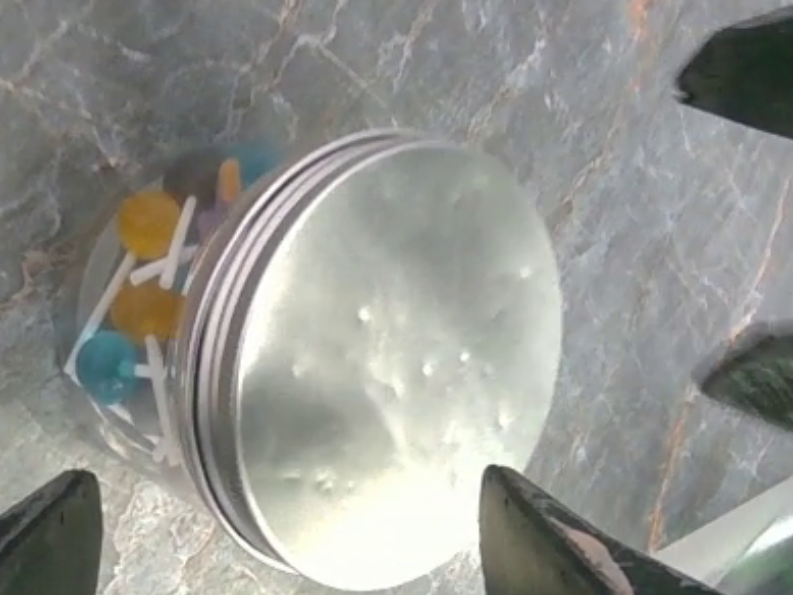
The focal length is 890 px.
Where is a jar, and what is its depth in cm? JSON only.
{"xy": [316, 349], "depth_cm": 13.8}
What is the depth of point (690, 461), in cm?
36.2
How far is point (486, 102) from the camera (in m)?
0.249
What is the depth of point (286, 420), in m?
0.139
